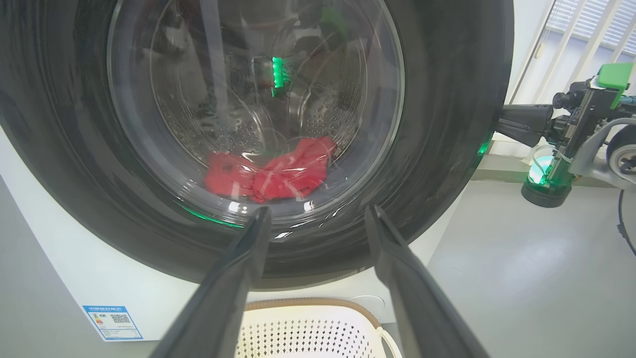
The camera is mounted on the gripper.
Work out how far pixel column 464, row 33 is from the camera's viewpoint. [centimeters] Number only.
20.4

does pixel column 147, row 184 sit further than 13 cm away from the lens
Yes

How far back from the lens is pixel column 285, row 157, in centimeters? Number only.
38.9

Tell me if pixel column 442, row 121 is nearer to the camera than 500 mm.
Yes

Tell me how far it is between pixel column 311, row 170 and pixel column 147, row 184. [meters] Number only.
0.212

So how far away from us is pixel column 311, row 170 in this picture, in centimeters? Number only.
37.1

